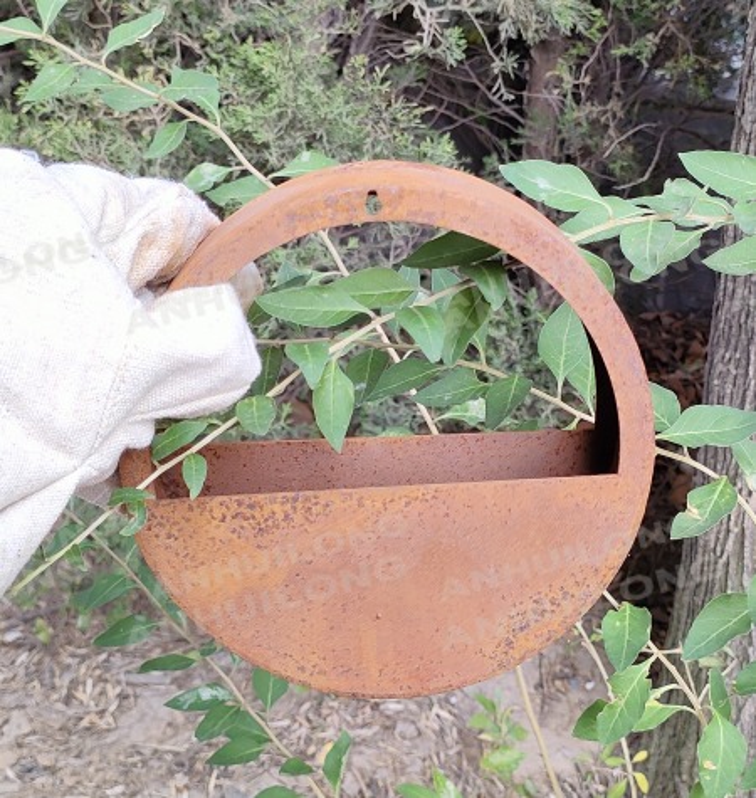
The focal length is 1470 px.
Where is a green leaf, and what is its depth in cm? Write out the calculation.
Position in the image: (311, 306)
Endpoints: (257, 303), (363, 308)
Span in the image = sqrt((363 - 257)^2 + (308 - 303)^2) = 106 px
Real span: about 4.1 cm
Depth = focal length * real span / span in the image = 1470 * 4.1 / 106 = 56.9 cm
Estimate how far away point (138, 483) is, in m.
0.566
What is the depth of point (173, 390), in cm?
53.4
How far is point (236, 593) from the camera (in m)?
0.568
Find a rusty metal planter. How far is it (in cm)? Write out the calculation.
Position in the image: (409, 504)
Endpoints: (303, 681), (545, 222)
Span in the image = sqrt((545 - 303)^2 + (681 - 222)^2) = 519 px
Real span: about 20.4 cm
Depth = focal length * real span / span in the image = 1470 * 20.4 / 519 = 57.8 cm
